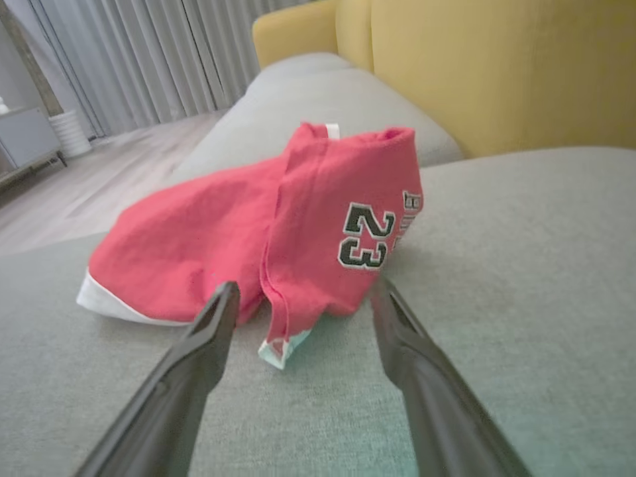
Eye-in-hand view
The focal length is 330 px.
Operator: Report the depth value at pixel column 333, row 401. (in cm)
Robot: 14.9
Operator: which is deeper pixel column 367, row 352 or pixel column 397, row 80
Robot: pixel column 397, row 80
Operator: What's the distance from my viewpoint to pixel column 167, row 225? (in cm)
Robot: 20.6
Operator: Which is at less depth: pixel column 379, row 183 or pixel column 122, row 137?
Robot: pixel column 379, row 183
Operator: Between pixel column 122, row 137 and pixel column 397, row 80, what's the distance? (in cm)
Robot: 302.8
